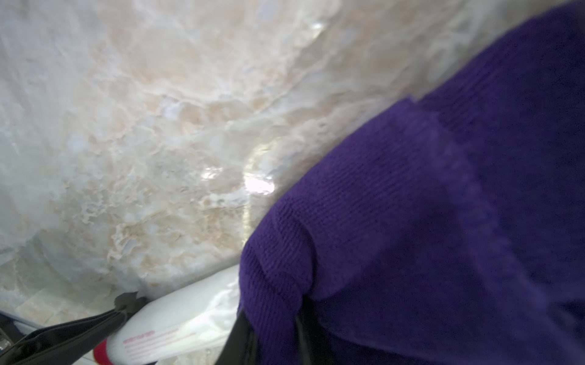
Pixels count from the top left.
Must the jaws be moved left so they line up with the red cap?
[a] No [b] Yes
b
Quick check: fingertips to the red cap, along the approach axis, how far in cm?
0.9 centimeters
